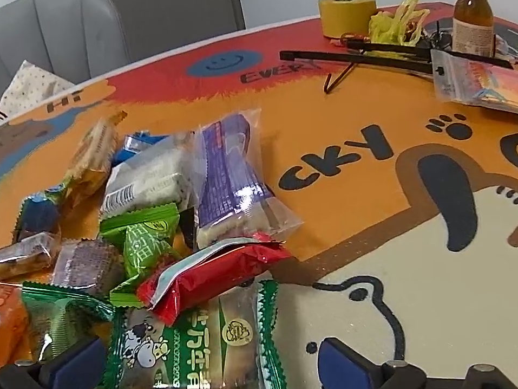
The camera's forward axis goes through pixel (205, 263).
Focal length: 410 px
**Question:** Give the yellow tape roll's coordinates in the camera frame, in millimeters, with axes x right, y down, z forward.
**Answer:** (183, -300, 447)

**Question:** Tell me the x, y and z of the small brown bottle as seen from the camera, in millimeters, with x right, y down, z forward.
**Answer:** (296, -270, 322)

